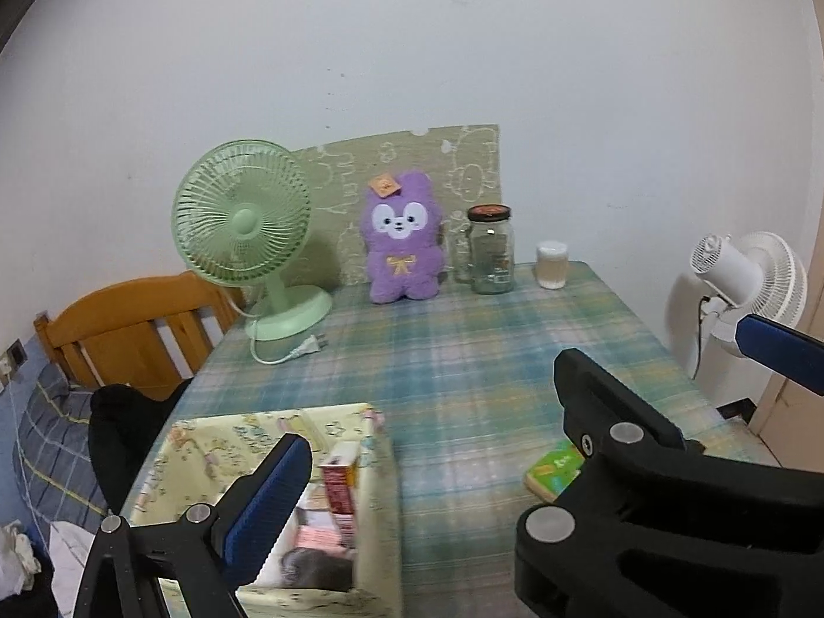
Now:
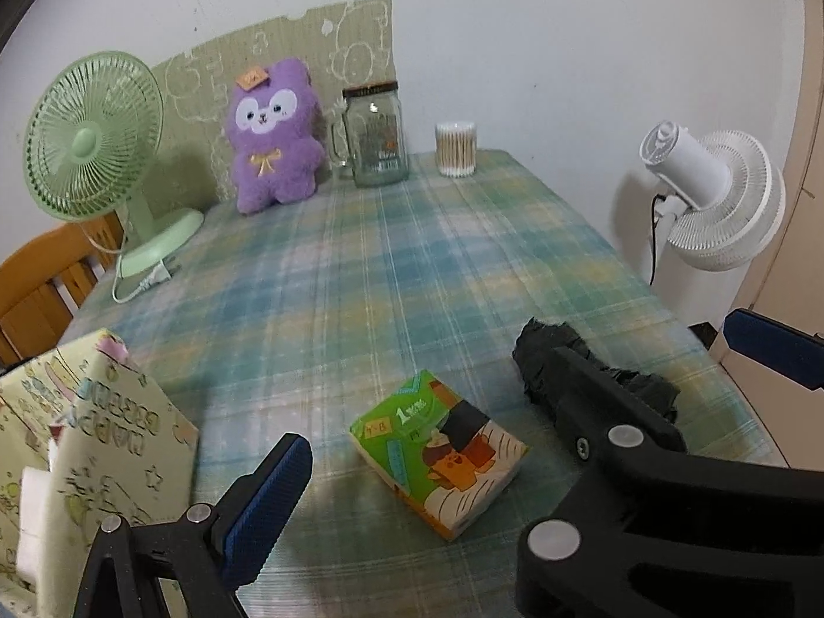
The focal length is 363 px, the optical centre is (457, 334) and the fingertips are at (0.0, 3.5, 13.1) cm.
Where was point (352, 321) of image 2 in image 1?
[504, 405]
